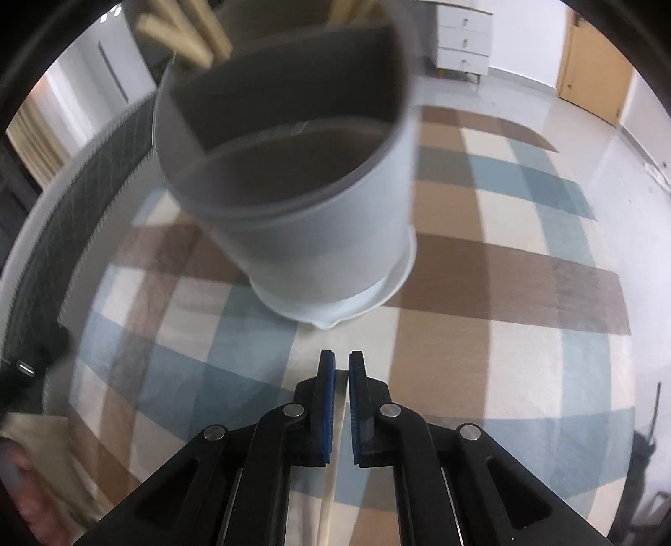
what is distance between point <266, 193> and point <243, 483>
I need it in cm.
Around 9.2 centimetres.

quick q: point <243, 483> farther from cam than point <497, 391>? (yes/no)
No.

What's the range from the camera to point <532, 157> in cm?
Around 21.8 centimetres.

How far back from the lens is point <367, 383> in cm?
Around 8.9 centimetres.

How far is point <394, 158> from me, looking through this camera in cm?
Around 7.0 centimetres.

